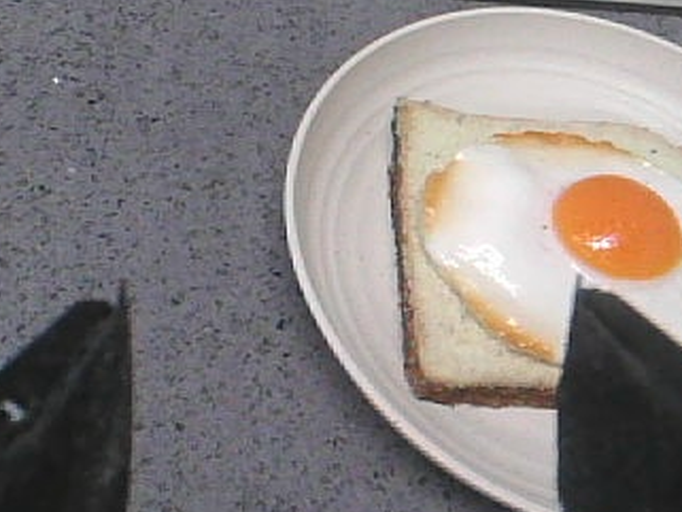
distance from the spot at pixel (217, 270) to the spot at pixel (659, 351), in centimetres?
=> roughly 24.1 centimetres
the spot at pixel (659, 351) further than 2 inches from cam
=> yes
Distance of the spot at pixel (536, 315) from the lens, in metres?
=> roughly 0.312 metres
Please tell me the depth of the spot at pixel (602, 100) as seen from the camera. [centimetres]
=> roughly 39.1 centimetres
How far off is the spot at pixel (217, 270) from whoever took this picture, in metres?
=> roughly 0.330 metres
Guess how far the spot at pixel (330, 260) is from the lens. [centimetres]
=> roughly 32.8 centimetres
